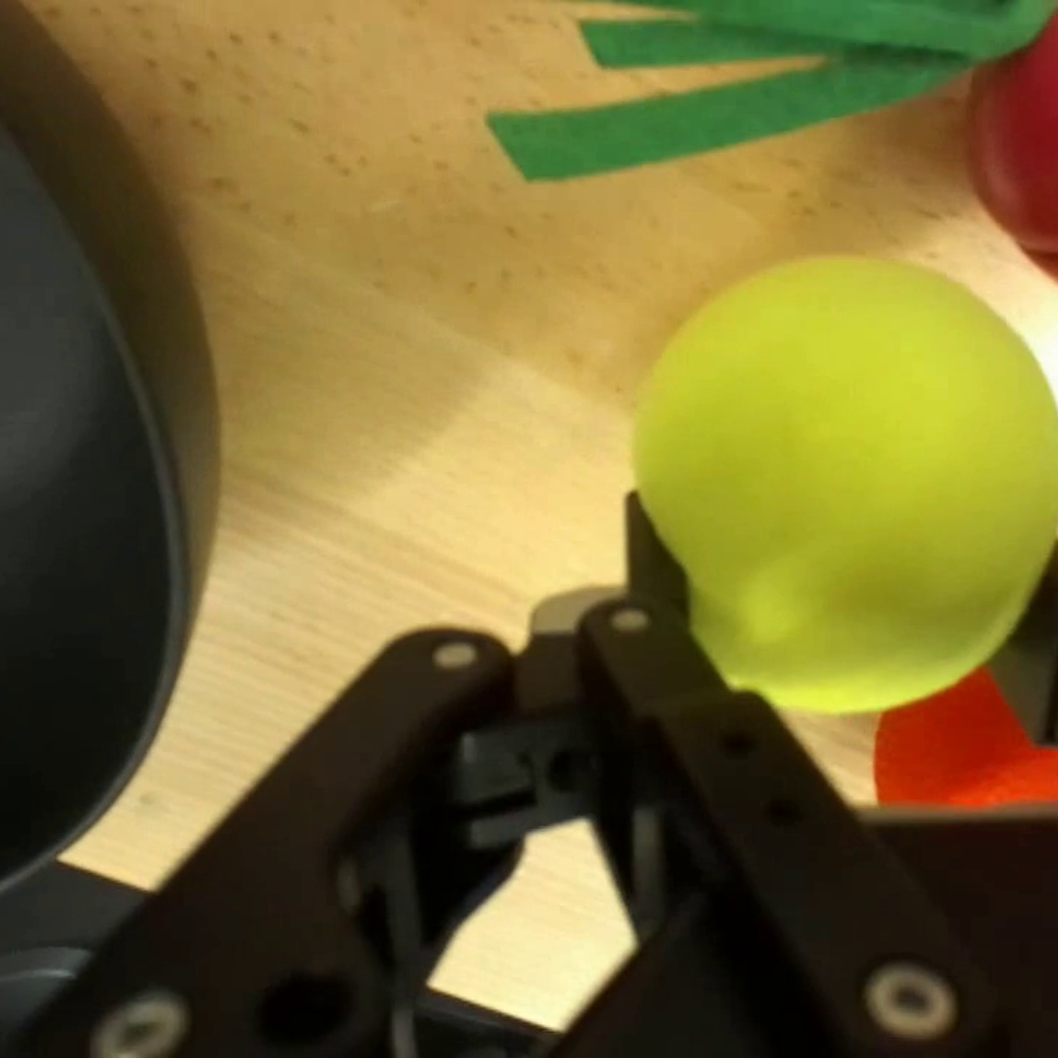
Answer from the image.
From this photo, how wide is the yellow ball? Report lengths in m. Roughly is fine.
0.05 metres
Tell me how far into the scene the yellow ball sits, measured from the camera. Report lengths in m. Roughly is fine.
0.14 metres
